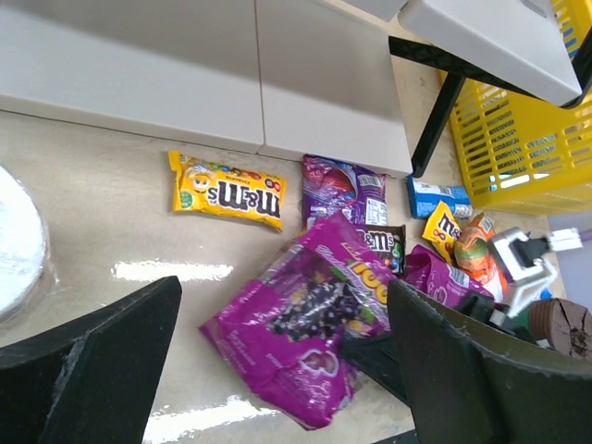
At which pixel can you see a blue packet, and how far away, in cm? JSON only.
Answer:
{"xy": [439, 196], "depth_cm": 53.0}

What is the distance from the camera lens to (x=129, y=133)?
335mm

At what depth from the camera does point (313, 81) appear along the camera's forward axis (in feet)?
1.461

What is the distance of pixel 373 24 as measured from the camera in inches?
21.32

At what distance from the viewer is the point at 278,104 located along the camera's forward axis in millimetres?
407

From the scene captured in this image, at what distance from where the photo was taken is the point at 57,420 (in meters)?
0.073

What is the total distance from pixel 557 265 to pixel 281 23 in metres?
0.701

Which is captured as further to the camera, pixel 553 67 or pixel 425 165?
pixel 425 165

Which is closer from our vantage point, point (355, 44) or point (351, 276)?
point (351, 276)

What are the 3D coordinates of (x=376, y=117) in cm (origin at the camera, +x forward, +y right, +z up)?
(49.2, 10.1, 14.6)

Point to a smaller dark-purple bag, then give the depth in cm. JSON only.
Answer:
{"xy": [342, 185], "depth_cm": 41.9}

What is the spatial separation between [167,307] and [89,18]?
313 mm

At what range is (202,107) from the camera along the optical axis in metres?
0.355

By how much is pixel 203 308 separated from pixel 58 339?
259 mm

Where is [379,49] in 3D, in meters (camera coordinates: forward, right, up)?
(0.535, 0.116, 0.262)

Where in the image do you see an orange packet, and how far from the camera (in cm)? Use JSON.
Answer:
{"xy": [476, 245], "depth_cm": 50.1}

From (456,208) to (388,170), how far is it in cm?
13.6

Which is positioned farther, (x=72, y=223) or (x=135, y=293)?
(x=72, y=223)

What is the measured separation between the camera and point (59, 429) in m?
0.074

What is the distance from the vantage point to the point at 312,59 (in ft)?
1.490
